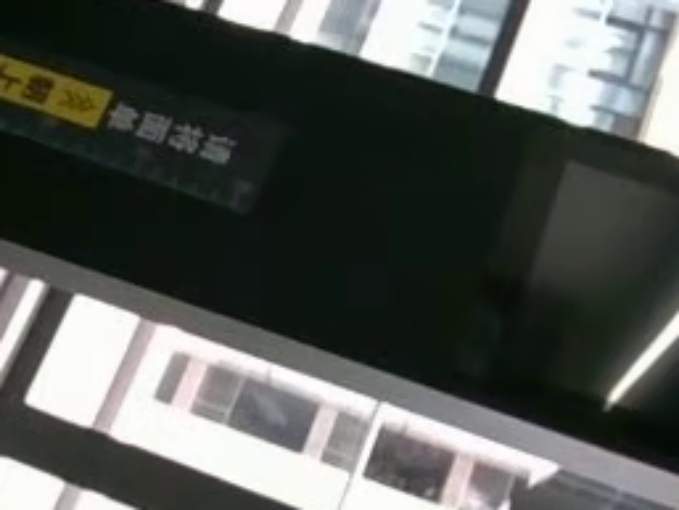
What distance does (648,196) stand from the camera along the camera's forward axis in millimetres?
543

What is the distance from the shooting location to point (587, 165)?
549 millimetres

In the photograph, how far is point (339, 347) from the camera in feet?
1.656

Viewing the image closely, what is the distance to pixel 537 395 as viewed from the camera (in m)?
0.501

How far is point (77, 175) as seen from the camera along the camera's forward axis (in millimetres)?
527

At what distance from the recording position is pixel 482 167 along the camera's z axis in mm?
544

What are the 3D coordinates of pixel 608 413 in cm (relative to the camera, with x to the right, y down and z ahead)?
(11.1, 6.8, 49.9)

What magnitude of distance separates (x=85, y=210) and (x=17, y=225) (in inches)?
1.28

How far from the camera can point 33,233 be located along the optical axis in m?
0.513

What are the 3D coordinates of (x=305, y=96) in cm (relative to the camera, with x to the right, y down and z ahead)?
(-1.8, -7.3, 55.5)

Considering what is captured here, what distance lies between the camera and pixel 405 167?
0.541 meters

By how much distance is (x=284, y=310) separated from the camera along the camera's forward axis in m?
0.509

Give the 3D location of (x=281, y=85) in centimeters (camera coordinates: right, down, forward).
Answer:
(-3.0, -7.9, 55.6)
